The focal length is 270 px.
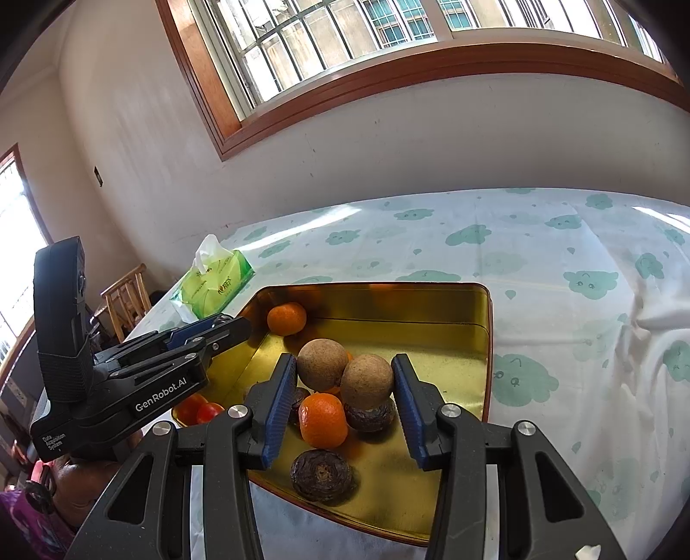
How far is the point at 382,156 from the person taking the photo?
1.840 ft

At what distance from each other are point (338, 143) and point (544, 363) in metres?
0.63

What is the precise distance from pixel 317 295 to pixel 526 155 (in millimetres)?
510

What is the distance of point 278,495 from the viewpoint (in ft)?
0.36

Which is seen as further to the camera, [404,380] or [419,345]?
[419,345]

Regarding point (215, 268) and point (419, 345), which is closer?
point (419, 345)

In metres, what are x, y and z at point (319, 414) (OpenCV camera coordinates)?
(-0.016, 0.078, 0.159)

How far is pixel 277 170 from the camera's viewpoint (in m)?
0.72

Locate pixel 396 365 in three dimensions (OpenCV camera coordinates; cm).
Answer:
(2.2, 3.0, 10.7)

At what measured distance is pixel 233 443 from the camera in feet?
0.20

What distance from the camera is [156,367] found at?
11.7cm

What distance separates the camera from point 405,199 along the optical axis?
47.4 cm

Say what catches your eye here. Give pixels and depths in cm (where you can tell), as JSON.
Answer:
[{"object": "wooden chair", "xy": [125, 297], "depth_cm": 102.0}, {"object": "tray", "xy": [485, 344]}]

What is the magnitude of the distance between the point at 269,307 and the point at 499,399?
0.819 ft

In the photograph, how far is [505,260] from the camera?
260 mm

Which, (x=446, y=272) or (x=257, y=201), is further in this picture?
(x=257, y=201)

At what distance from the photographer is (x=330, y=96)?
49.5 cm

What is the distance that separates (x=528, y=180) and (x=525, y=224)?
239 millimetres
